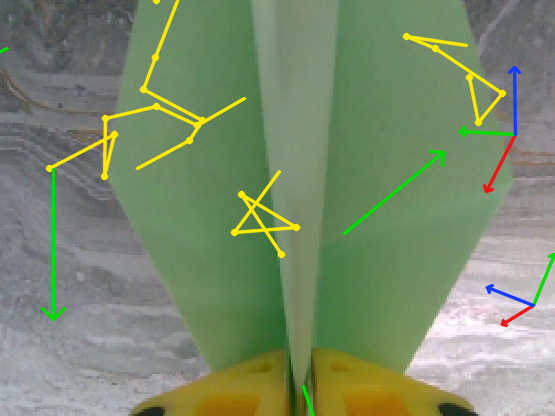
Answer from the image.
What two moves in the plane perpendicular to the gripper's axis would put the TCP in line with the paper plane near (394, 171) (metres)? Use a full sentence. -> To face the paper plane near (394, 171) head-on, the hand should translate 0.019 m to the right and 0.050 m up.
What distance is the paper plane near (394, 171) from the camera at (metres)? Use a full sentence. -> Seen from the camera, the paper plane near (394, 171) lies at a depth of 0.075 m.
